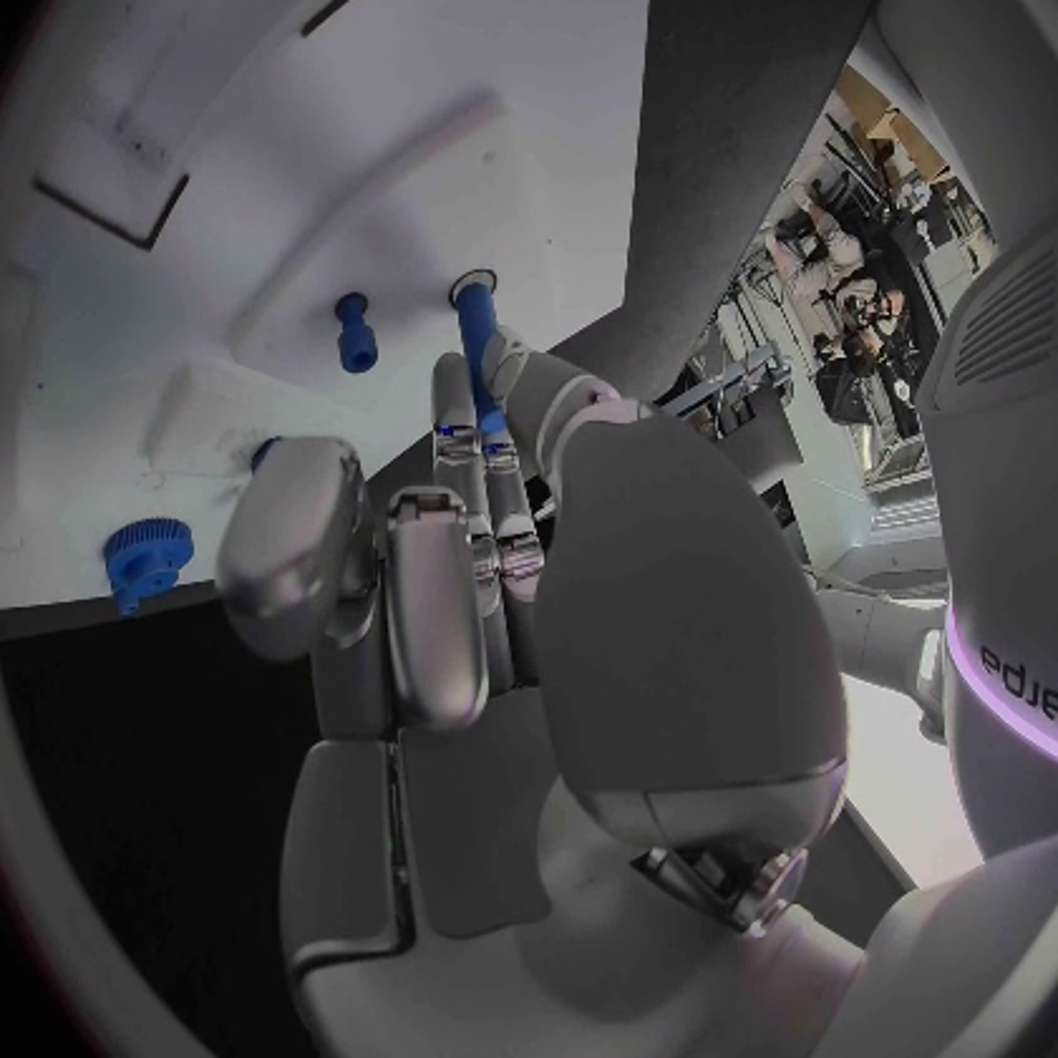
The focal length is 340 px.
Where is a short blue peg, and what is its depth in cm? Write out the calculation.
Location: (353, 328)
Edges: (351, 293), (361, 373)
Size in the image = √((361 − 351)² + (373 − 293)²) = 81 px
Actual size ≈ 2.4 cm
Depth = focal length × actual size / size in the image = 340 × 2.4 / 81 = 10.1 cm
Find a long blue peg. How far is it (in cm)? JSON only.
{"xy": [477, 333], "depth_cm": 12.6}
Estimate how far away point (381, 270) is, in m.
0.10
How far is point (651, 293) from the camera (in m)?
0.25
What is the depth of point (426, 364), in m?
0.17
